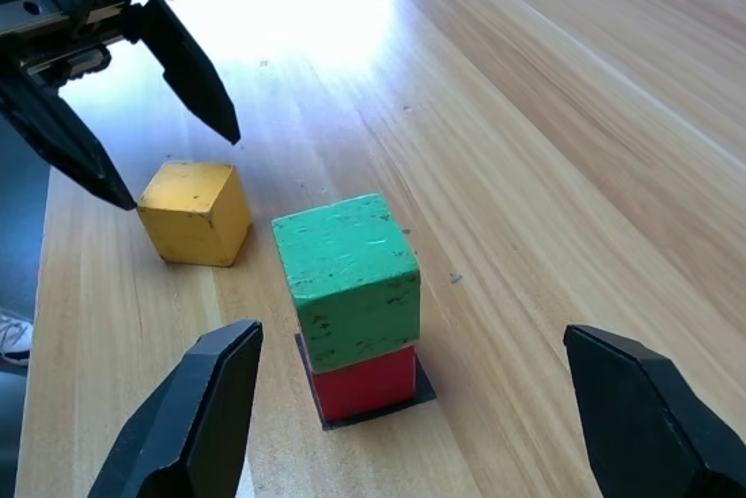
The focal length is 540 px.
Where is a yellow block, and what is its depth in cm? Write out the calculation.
Position in the image: (193, 210)
Endpoints: (137, 212), (250, 216)
Span in pixels = √((250 - 137)² + (216 - 212)²) = 113 px
Actual span ≈ 5.8 cm
Depth = focal length × actual span / span in pixels = 540 × 5.8 / 113 = 27.7 cm
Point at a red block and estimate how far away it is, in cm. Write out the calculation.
Position in the image: (356, 389)
Endpoints: (313, 388), (415, 379)
Span in pixels = √((415 - 313)² + (388 - 379)²) = 102 px
Actual span ≈ 4.1 cm
Depth = focal length × actual span / span in pixels = 540 × 4.1 / 102 = 21.7 cm
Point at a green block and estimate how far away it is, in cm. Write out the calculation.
Position in the image: (347, 257)
Endpoints: (332, 204), (376, 356)
Span in pixels = √((376 - 332)² + (356 - 204)²) = 158 px
Actual span ≈ 5.5 cm
Depth = focal length × actual span / span in pixels = 540 × 5.5 / 158 = 18.8 cm
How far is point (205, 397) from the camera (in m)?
0.09
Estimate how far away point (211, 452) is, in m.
0.09
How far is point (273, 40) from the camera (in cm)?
45.9
